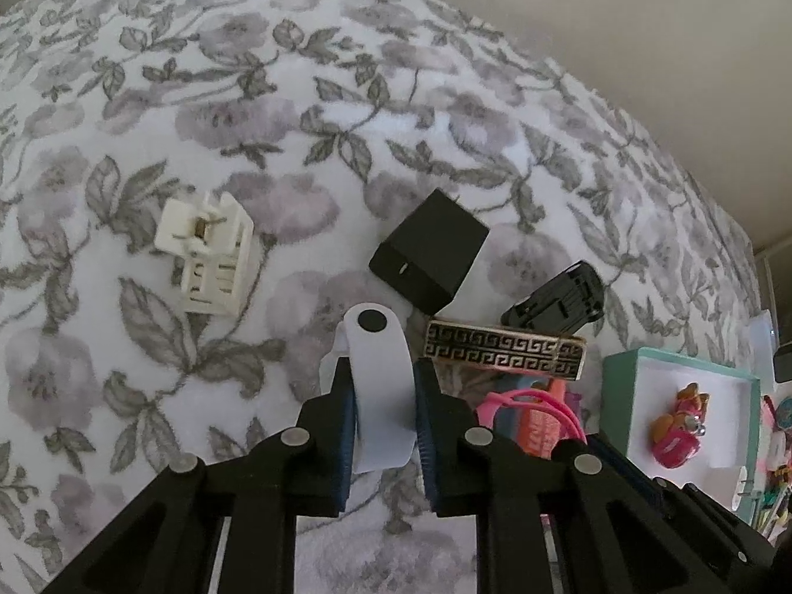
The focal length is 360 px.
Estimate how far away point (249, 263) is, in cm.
17.2
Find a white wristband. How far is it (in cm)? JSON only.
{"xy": [380, 378], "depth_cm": 10.8}
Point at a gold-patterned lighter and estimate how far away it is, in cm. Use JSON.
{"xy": [503, 349], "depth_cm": 15.9}
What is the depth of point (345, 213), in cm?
19.4
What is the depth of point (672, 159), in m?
0.336
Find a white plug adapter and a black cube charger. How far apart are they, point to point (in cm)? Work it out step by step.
White plug adapter: pixel (209, 255), depth ≈ 12.9 cm
Black cube charger: pixel (430, 252), depth ≈ 16.7 cm
Gap across the image ≈ 8.9 cm
Depth gap = 16.7 - 12.9 = 3.8 cm
Straight-line distance = √(gap across the image² + depth gap²) = √(8.9² + 3.8²) = 9.7 cm
